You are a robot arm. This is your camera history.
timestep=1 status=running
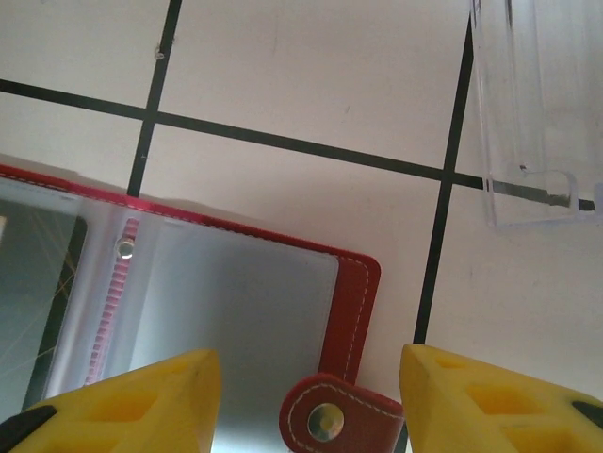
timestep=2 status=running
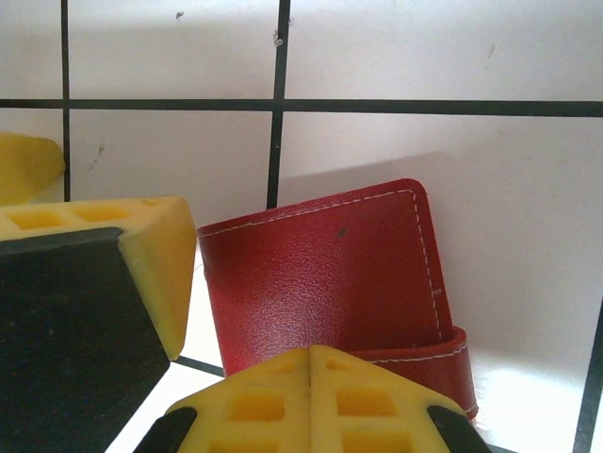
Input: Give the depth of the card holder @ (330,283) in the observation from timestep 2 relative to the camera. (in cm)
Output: The card holder @ (330,283) in the observation from timestep 2 sits about 10.7 cm away.
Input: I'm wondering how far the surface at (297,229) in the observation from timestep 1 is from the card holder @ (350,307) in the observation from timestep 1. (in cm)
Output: 3.0 cm or so.
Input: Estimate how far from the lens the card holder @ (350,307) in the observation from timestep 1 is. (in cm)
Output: 12.0 cm.
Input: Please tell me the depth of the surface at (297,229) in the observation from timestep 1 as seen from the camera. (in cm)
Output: 12.1 cm, roughly.
